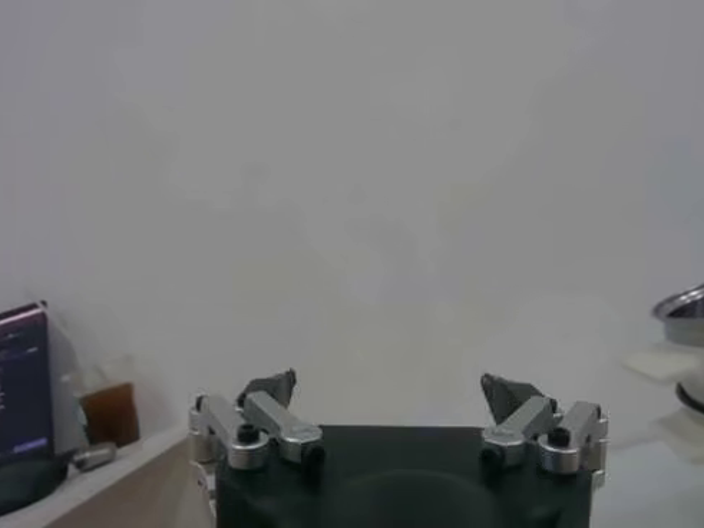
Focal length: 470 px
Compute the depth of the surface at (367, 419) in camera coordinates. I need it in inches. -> 28.4
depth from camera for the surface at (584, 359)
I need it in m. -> 0.675
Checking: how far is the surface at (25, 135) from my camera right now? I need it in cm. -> 82.7
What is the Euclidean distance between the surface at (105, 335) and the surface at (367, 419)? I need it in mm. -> 455
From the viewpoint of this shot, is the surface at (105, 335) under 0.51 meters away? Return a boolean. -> false
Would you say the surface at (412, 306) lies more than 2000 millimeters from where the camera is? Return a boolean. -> false
